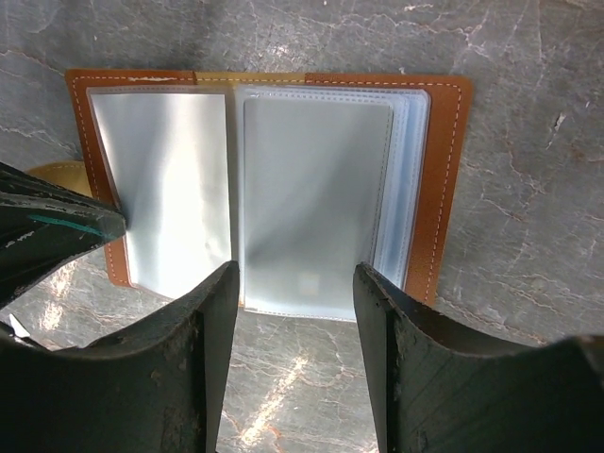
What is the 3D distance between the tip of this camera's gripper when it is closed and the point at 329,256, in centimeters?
1.7

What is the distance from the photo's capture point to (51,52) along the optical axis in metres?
0.158

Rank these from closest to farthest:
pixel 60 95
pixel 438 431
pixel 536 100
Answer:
1. pixel 438 431
2. pixel 536 100
3. pixel 60 95

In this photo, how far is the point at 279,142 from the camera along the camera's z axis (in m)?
0.142

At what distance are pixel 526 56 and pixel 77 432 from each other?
6.12 inches

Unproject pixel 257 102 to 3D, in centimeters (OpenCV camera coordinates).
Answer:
(-1.6, -4.7, 13.9)

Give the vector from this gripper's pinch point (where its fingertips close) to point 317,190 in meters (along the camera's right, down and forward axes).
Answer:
(0.009, -0.032, -0.003)

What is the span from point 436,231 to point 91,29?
0.164 meters

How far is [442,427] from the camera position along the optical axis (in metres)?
0.066

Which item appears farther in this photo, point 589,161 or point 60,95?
point 60,95

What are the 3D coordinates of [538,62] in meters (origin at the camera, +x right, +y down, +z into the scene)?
(0.081, -0.056, 0.124)

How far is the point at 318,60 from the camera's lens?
0.452 feet

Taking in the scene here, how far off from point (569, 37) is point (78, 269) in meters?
0.235

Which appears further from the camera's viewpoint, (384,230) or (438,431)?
(384,230)

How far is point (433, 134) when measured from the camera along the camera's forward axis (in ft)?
0.446

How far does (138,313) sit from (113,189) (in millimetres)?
70

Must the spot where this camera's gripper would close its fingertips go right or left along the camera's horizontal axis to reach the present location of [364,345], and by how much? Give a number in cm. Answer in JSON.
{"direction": "right", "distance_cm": 2.5}

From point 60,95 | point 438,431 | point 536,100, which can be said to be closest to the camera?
point 438,431

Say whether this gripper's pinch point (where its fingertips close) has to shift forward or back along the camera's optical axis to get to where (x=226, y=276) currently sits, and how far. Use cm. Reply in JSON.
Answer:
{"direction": "back", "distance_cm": 2.0}

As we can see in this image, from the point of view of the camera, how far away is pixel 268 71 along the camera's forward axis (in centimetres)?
14.3

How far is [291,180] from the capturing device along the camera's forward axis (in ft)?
0.480

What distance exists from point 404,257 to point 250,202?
0.067 meters

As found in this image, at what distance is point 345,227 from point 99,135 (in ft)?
0.368

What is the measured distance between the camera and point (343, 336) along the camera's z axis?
175 millimetres

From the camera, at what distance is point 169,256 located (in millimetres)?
175

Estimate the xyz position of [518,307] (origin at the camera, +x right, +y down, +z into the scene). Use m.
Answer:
(0.091, 0.033, 0.153)
